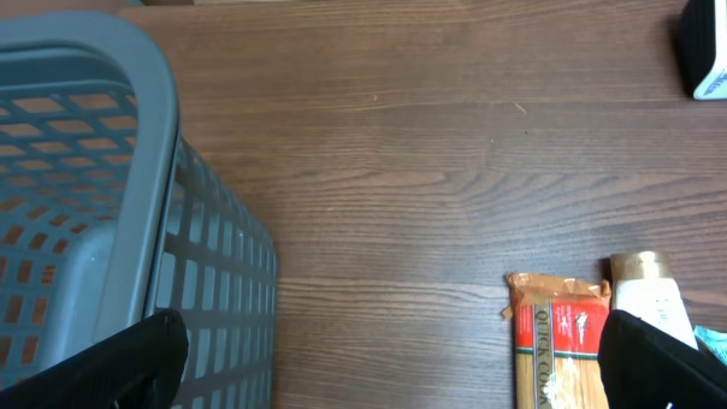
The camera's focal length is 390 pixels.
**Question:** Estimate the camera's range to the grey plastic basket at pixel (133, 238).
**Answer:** 14.8cm.

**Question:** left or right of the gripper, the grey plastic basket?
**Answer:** Left.

